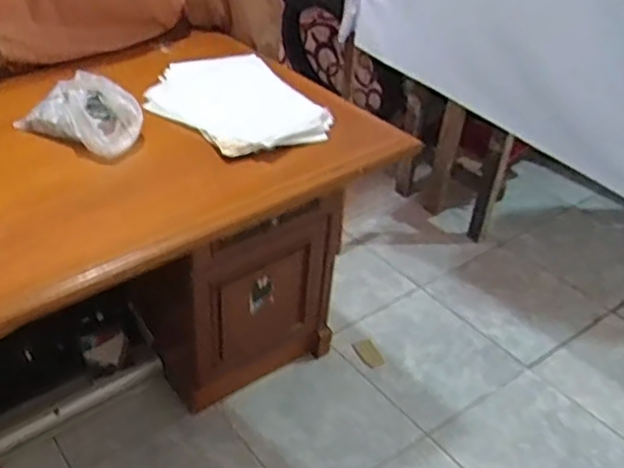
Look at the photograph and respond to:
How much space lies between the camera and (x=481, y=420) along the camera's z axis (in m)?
1.750

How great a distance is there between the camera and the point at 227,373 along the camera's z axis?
5.134 feet

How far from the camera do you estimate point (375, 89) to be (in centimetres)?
263.1

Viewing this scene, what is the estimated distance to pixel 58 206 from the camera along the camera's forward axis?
110.3 centimetres

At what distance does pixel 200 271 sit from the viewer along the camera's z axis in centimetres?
135.9

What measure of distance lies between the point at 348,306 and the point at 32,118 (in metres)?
1.116

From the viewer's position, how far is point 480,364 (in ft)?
6.255

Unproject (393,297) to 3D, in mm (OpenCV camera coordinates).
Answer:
(252, 206, 2095)

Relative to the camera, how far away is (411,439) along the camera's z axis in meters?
1.679

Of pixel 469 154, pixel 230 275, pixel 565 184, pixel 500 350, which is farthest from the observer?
pixel 565 184

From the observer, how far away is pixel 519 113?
1582 mm

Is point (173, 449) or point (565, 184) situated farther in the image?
point (565, 184)

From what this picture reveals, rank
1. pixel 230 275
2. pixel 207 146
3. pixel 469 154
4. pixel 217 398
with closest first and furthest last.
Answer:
pixel 207 146 < pixel 230 275 < pixel 217 398 < pixel 469 154

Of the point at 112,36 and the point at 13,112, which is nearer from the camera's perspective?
the point at 13,112

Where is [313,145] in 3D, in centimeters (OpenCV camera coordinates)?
(-0.2, -17.1, 126.8)

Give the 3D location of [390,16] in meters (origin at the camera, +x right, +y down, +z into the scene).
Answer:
(0.198, -0.574, 1.781)

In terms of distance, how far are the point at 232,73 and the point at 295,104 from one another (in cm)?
22.2

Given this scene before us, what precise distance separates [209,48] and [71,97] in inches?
19.08

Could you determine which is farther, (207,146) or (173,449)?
(173,449)

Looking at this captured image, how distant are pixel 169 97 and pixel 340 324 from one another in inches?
35.79

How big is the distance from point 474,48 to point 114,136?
2.998 feet

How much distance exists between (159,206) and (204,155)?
141 mm

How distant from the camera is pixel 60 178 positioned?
1.148 m
